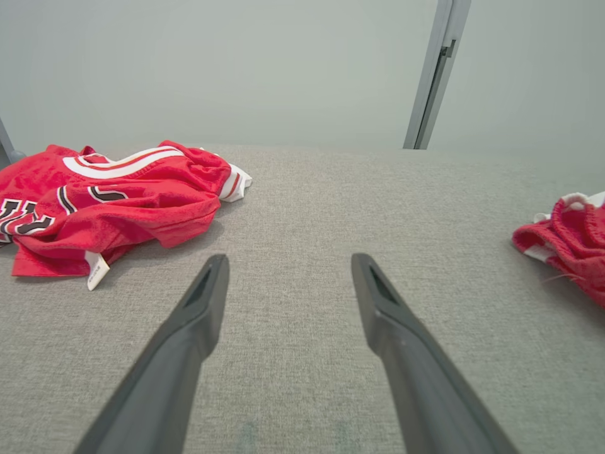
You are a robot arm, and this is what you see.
What margin of depth does the spot at pixel (529, 246) have over the spot at pixel (489, 335)?
(a) 12 centimeters (b) 5 centimeters
Answer: b
How far does the camera sit from the spot at pixel (264, 273)?
(a) 6 centimeters (b) 11 centimeters (c) 22 centimeters
Answer: c
depth of the spot at pixel (155, 209)
(a) 6 centimeters (b) 11 centimeters (c) 38 centimeters (d) 21 centimeters
Answer: d
In three-dimensional space, how far apart are the spot at pixel (489, 335) and the spot at pixel (529, 246)?
(a) 5 centimeters (b) 10 centimeters (c) 2 centimeters (d) 1 centimeter
Answer: b
Find the depth of the spot at pixel (520, 267).
(a) 15 centimeters (b) 36 centimeters (c) 23 centimeters
Answer: c
Say the depth of the spot at pixel (164, 193).
(a) 45 centimeters (b) 21 centimeters
Answer: b
How much distance lies between the spot at pixel (155, 209) and the spot at pixel (26, 147), point to point?
(a) 16 centimeters (b) 69 centimeters (c) 33 centimeters (d) 7 centimeters
Answer: b
what is distance of the spot at pixel (26, 147) to the camera
(a) 38 centimeters (b) 64 centimeters (c) 23 centimeters
Answer: b
